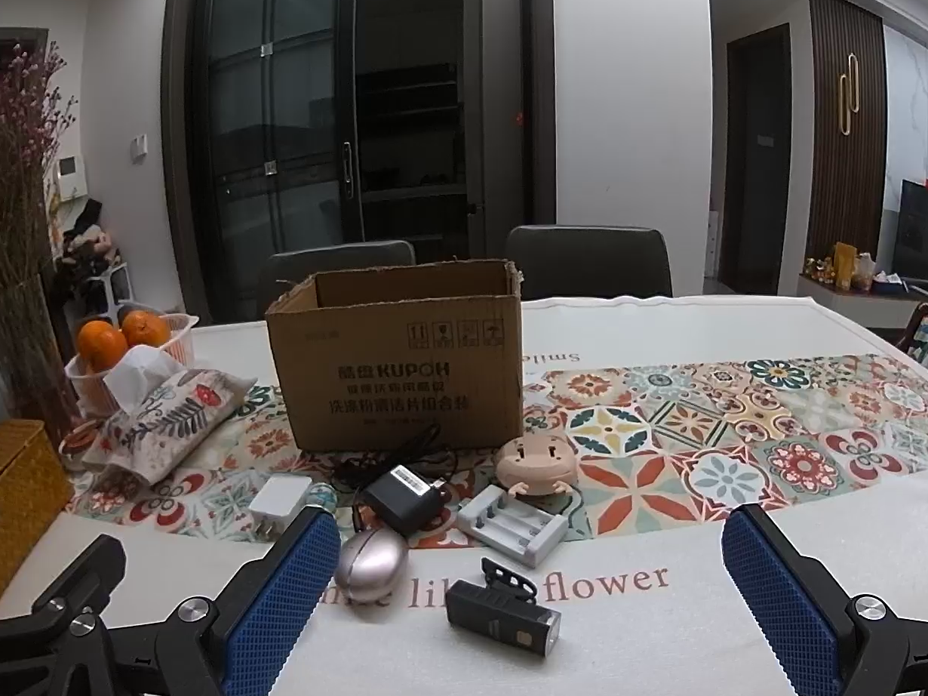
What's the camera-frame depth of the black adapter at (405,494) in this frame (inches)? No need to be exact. 13 inches from the camera.
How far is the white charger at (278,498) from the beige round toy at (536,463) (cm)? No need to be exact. Roughly 22 centimeters in a straight line.
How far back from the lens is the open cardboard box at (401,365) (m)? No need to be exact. Close to 0.39 meters.
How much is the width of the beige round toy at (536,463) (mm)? Looks like 66 millimeters.
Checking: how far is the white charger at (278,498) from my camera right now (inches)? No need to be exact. Estimated at 13 inches.
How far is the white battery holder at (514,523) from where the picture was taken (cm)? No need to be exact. The depth is 34 centimeters.
